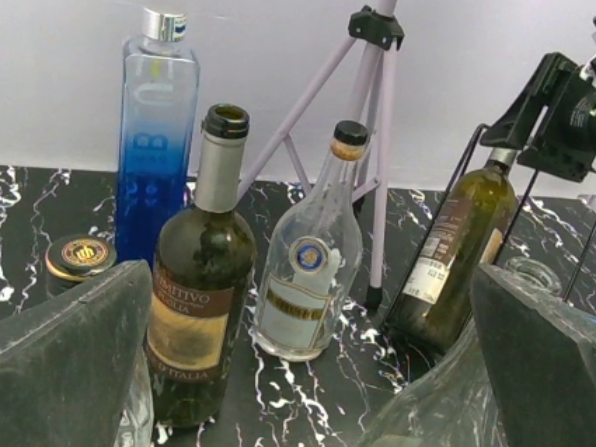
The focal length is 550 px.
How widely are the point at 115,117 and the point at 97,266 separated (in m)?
0.564

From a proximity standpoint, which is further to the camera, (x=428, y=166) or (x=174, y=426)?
(x=428, y=166)

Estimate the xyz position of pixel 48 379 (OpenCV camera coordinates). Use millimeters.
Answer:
(-42, 26, 95)

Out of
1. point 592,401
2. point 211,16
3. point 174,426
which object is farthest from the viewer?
point 211,16

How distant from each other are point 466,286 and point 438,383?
28.8 cm

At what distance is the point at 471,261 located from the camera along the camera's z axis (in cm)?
58.2

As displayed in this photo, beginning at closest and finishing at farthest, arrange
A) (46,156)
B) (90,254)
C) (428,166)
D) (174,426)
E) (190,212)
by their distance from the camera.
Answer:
(90,254) → (190,212) → (174,426) → (46,156) → (428,166)

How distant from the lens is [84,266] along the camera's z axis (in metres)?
0.234

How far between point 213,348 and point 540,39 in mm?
708

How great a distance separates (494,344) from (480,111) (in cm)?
82.3

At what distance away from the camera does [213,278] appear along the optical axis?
0.390 metres

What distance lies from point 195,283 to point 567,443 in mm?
318

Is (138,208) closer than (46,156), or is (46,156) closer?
(138,208)

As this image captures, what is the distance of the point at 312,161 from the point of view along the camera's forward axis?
34.18 inches

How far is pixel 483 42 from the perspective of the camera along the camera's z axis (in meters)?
0.810

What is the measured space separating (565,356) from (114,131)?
747 mm

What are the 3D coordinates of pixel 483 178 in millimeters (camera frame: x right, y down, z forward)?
(208, -51, 609)

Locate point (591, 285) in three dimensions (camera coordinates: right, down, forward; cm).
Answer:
(44.3, 9.3, 81.2)

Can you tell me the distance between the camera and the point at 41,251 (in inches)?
24.71

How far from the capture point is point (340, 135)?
45.7cm

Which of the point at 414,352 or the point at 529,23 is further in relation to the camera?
the point at 529,23

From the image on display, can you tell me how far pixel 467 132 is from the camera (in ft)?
2.966

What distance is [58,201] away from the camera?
70.4cm
